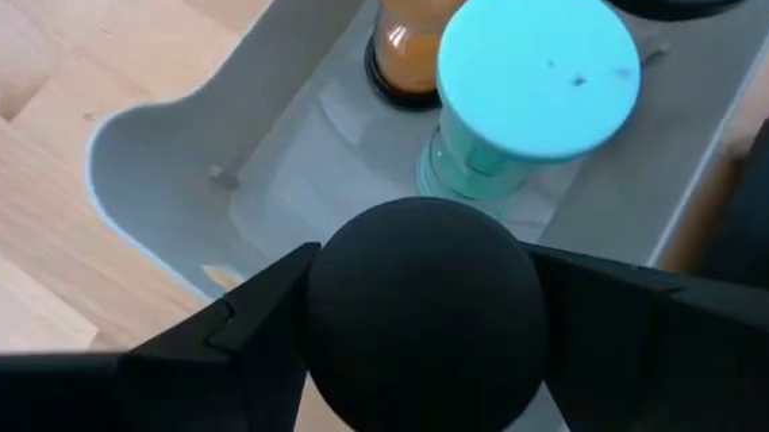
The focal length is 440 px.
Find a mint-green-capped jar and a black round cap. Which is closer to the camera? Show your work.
Mint-green-capped jar: pixel (537, 56), depth: about 9.6 cm
Black round cap: pixel (423, 338), depth: about 7.6 cm
Compare the depths: 7.6 < 9.6
Closer: black round cap
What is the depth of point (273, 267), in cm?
8.9
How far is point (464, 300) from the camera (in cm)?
7.7
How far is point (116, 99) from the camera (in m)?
0.206
